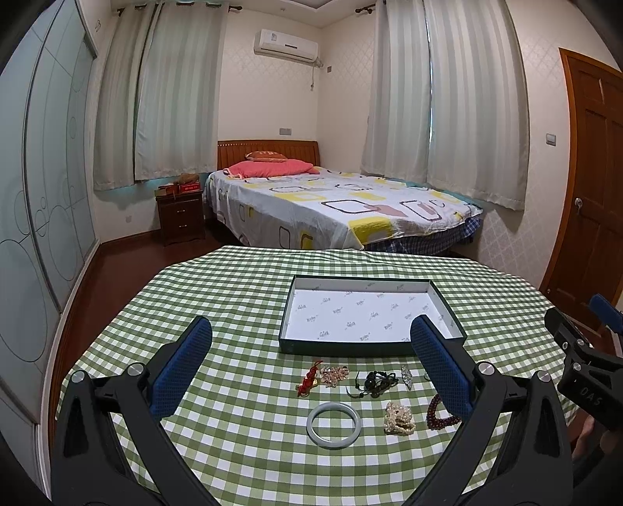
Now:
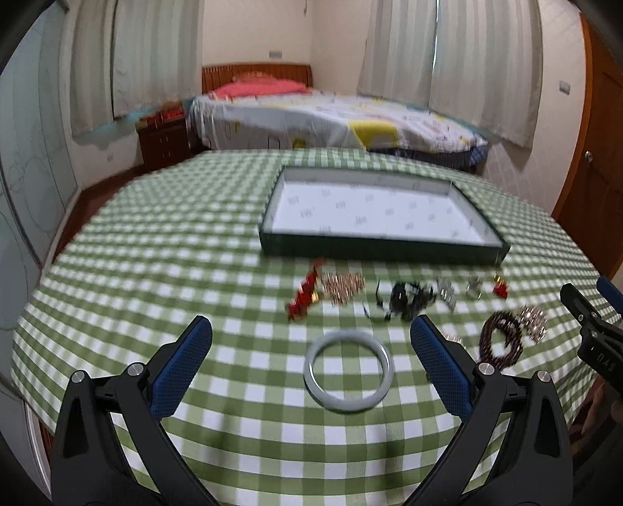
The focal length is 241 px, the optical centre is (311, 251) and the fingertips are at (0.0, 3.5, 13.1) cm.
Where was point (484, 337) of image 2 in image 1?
[431, 406]
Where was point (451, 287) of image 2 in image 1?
[410, 373]
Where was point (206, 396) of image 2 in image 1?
[246, 438]
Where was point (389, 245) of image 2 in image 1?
[369, 346]
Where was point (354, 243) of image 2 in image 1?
[344, 346]
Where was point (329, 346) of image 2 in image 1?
[323, 411]
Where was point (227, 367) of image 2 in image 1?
[260, 422]
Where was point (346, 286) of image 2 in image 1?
[335, 375]
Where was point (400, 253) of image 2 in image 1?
[376, 351]
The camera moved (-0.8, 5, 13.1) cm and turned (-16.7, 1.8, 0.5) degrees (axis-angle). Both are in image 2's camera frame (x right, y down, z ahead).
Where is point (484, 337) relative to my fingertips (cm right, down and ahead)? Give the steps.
Same point in image 1: (431, 406)
Lens distortion: too large to triangulate
Estimated depth ≈ 17.4 cm
Right of the camera ≈ 16.5 cm
Down from the camera ≈ 8.2 cm
Offset = (right, down, depth) − fingertips = (16.5, 8.2, 17.4) − (0.0, 3.5, 13.1) = (16.5, 4.7, 4.3) cm
If I closed now, would that point be between the fingertips? no
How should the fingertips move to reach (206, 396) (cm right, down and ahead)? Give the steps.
Same point in image 1: (246, 438)
Lens distortion: too large to triangulate
Estimated depth ≈ 14.1 cm
Right of the camera ≈ -7.7 cm
Down from the camera ≈ 10.8 cm
Offset = (right, down, depth) − fingertips = (-7.7, 10.8, 14.1) − (0.0, 3.5, 13.1) = (-7.7, 7.3, 1.0) cm
If I closed now, would that point be between the fingertips? no
